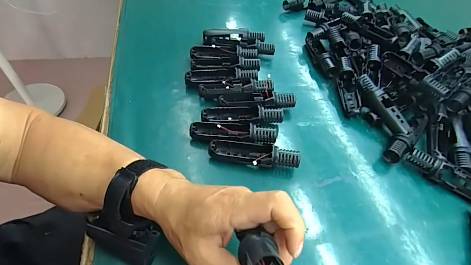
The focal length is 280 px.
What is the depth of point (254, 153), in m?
0.367
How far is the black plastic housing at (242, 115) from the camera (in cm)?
42.0
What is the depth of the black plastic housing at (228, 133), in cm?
40.0
